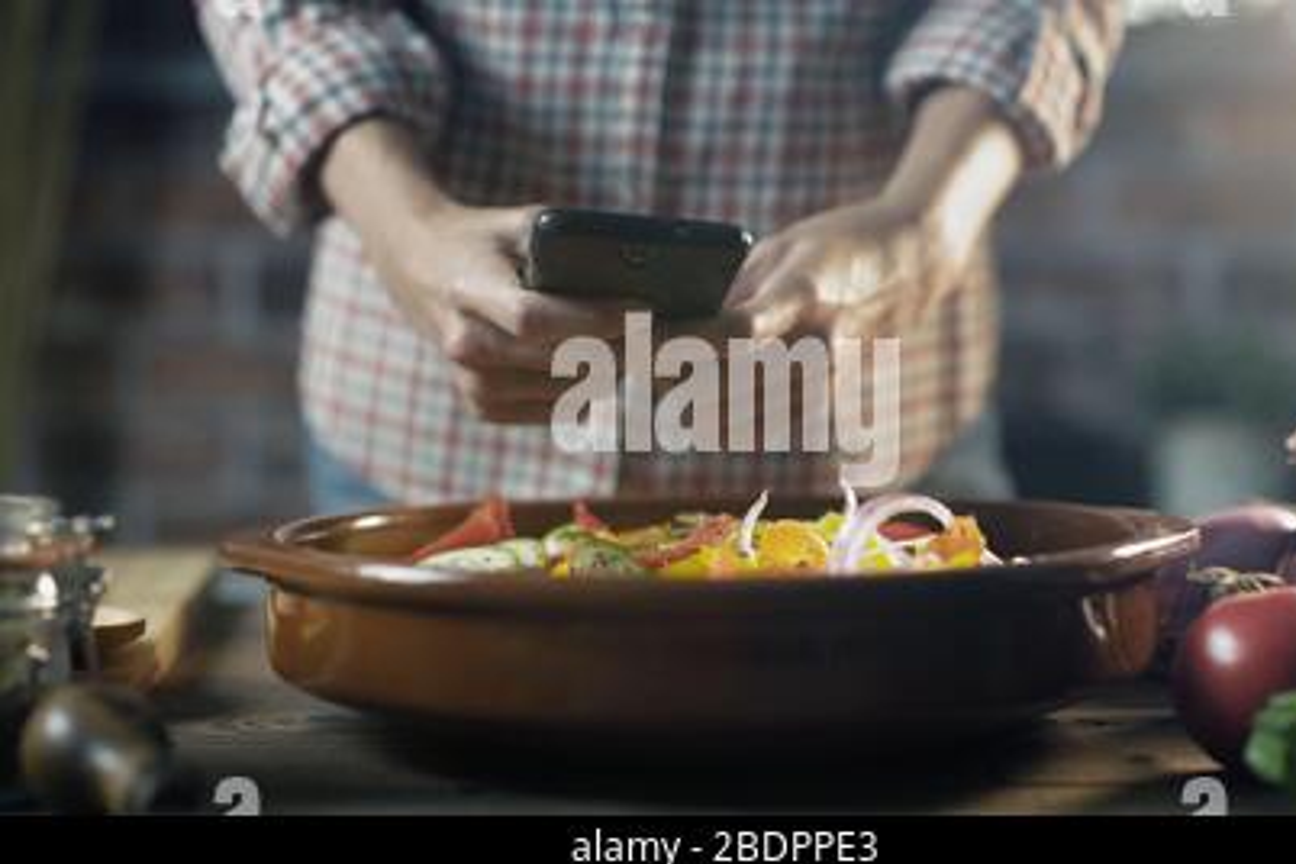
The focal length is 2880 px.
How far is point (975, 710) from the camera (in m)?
0.973
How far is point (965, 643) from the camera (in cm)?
96.4
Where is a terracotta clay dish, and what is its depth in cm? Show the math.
Pixel: (717, 627)
Opposite edges: (272, 627), (1152, 627)
Span in pixels = 1152 - 272 = 880 px
True span ~ 29.5 cm
Depth = focal length * true span / span in pixels = 2880 * 29.5 / 880 = 96.5 cm
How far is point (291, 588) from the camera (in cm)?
103.2
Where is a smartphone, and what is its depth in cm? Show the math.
Pixel: (636, 259)
Opposite edges: (530, 249), (739, 269)
Span in pixels = sqrt((739 - 530)**2 + (269 - 249)**2) = 210 px
True span ~ 7.9 cm
Depth = focal length * true span / span in pixels = 2880 * 7.9 / 210 = 108.3 cm
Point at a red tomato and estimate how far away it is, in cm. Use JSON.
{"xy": [1255, 662], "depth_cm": 100.1}
